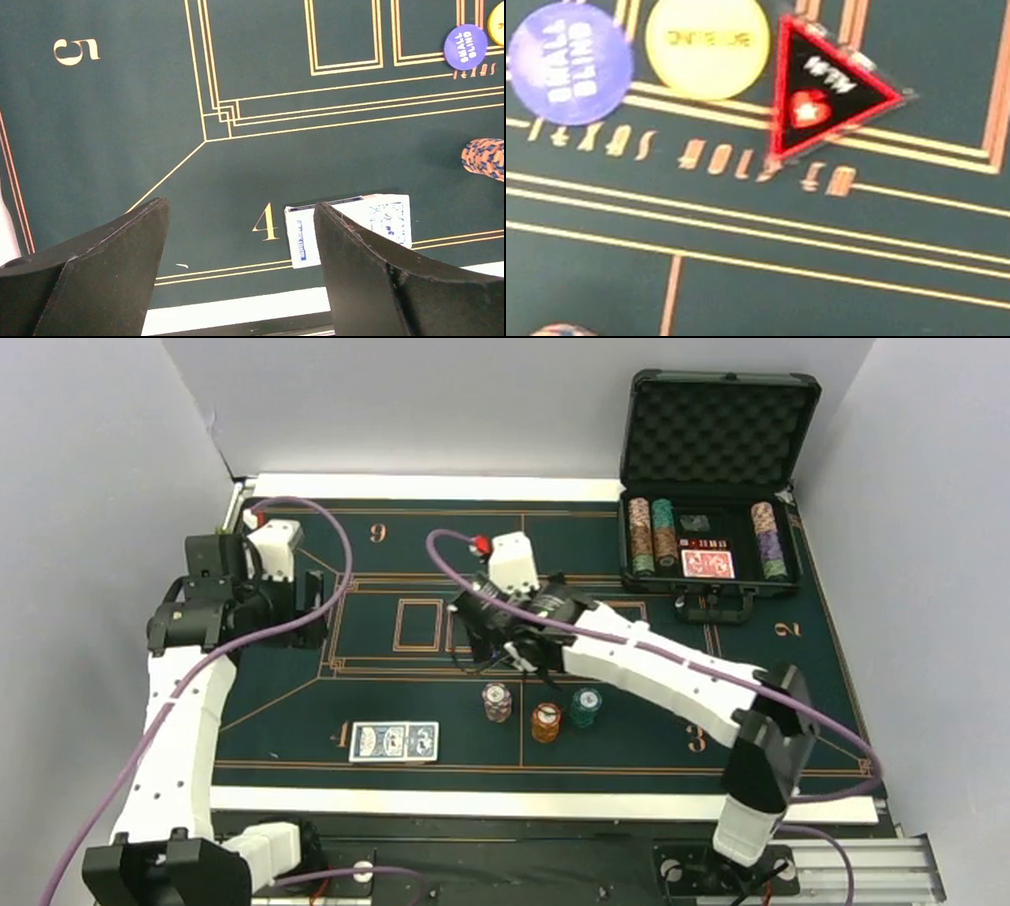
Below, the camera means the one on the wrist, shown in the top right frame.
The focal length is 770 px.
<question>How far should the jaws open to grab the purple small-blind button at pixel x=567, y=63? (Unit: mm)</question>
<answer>~49 millimetres</answer>
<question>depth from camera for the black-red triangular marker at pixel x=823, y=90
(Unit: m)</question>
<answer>~0.313 metres</answer>
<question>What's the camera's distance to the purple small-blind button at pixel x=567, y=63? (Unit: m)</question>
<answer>~0.301 metres</answer>
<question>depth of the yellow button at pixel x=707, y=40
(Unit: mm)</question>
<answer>~308 millimetres</answer>
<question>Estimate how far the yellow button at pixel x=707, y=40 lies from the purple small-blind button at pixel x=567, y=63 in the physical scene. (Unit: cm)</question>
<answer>~5.6 centimetres</answer>
